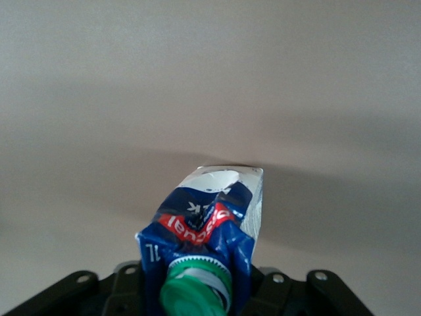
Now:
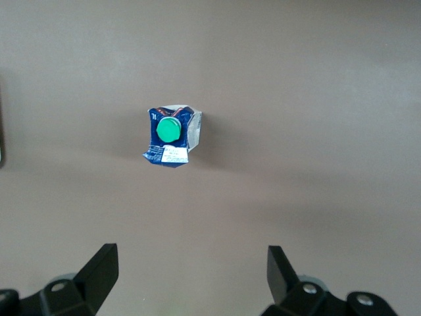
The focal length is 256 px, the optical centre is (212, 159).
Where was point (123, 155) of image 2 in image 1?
[131, 231]
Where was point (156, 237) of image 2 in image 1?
out of view
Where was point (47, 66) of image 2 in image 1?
[4, 93]
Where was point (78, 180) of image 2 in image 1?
[72, 257]
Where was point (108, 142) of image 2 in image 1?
[107, 211]
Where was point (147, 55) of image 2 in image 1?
[161, 68]
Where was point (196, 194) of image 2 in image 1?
hidden
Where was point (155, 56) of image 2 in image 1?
[176, 70]
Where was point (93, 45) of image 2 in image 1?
[67, 53]
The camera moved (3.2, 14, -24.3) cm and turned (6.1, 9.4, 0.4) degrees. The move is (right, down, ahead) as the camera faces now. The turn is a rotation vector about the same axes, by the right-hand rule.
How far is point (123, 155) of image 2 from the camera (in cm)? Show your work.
Match in image 1: (131, 231)
Lens distortion: small
Without the rotation = (131, 231) rotated by (-6.1, -9.4, -0.4) degrees = (78, 269)
Shift in y = 269 - 155 = 114 px
Pixels from centre = 269 - 159 = 110 px
Depth = (focal length × move down - pixels from centre × move ahead) / shift = (256 × 14 - 110 × (-24.3)) / 114 = (3584 - (-2673)) / 114 = 6257 / 114 = 54.9 cm
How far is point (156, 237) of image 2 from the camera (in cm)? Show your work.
Match in image 1: out of view, so can't triangulate
Estimated depth ≈ 59.1 cm
